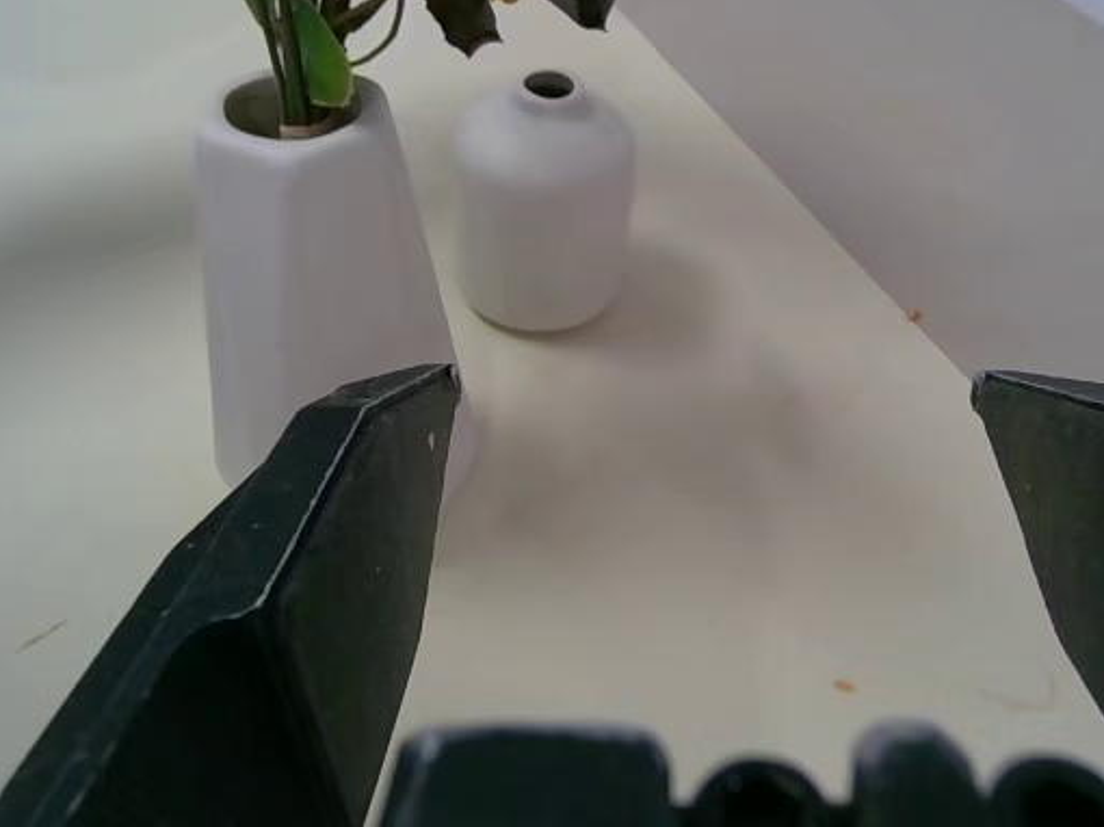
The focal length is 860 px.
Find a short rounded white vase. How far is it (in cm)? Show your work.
Pixel: (542, 150)
Edges: (545, 72), (545, 330)
Size in pixels = 330 - 72 = 258 px
Physical size: about 9.9 cm
Depth = focal length * physical size / size in pixels = 860 * 9.9 / 258 = 33.0 cm
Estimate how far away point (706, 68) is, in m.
0.55
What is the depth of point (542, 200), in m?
0.31
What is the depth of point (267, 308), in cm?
20.7
